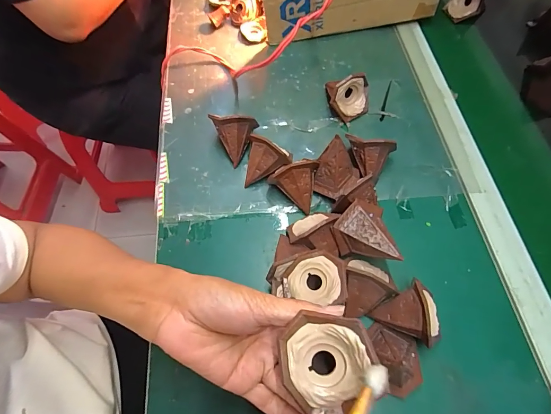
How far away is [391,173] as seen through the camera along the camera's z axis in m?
0.446

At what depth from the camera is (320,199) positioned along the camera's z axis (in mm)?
428

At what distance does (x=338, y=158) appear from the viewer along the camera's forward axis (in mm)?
401

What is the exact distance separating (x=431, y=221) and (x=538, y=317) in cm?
14.6

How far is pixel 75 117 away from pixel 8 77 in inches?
5.05

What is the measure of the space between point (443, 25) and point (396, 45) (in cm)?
13.9

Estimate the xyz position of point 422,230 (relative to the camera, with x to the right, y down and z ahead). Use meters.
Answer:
(0.184, 0.029, 0.411)

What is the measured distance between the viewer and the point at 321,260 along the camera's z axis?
0.328m

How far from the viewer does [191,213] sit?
0.420 metres

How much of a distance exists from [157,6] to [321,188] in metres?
0.605

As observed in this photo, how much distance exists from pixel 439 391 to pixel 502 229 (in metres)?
0.212

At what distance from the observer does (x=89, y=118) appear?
70.1 centimetres

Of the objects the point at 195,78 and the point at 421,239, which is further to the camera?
the point at 195,78

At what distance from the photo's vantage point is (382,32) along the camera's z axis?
57.9cm

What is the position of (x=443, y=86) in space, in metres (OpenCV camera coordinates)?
(0.265, -0.190, 0.519)

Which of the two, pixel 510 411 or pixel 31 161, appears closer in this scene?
pixel 510 411

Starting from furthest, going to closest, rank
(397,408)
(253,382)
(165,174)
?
(165,174)
(397,408)
(253,382)

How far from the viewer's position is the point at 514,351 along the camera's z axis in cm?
34.7

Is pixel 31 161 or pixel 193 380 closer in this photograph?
pixel 193 380

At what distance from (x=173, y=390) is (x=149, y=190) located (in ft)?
2.951

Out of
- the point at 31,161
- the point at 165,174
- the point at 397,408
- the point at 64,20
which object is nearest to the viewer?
the point at 397,408

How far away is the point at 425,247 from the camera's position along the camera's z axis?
401mm

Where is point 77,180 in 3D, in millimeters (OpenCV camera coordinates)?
(-755, -100, 1251)
